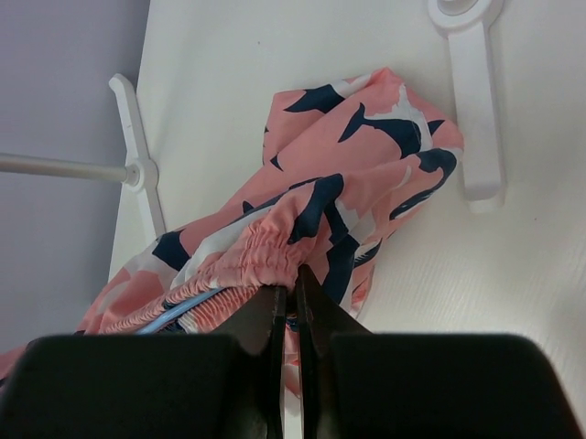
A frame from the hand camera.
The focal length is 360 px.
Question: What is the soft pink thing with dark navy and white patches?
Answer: It is a piece of patterned fabric, possibly a garment.

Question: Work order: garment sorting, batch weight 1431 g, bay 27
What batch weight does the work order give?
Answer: 1431 g

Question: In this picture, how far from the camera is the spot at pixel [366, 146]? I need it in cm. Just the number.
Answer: 30.9

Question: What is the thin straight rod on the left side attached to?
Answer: The rod is attached to a flat white bar with a rounded middle.

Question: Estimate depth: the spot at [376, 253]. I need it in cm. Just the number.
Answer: 37.5

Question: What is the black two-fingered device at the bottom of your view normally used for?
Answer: Gripping and holding objects

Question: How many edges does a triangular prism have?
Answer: Nine

